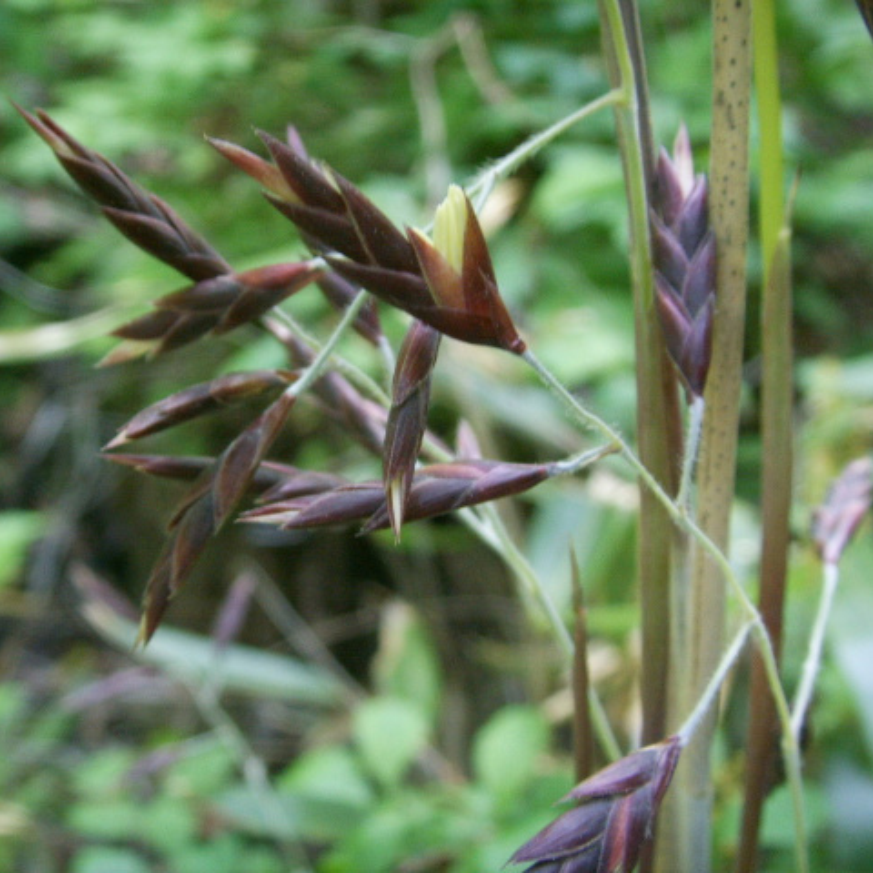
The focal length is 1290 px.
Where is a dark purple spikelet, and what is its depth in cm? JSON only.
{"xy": [417, 499], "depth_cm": 11.9}
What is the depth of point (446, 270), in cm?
10.7
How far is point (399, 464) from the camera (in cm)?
11.1
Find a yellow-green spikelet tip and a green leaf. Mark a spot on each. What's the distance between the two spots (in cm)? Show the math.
Yellow-green spikelet tip: pixel (451, 228), depth ≈ 10.8 cm
Green leaf: pixel (408, 661), depth ≈ 36.7 cm
Gap across the image ≈ 8.1 cm
Depth gap = 36.7 − 10.8 = 25.9 cm
Distance = √(gap across the image² + depth gap²) = √(8.1² + 25.9²) = 27.1 cm
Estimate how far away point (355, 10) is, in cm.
57.7
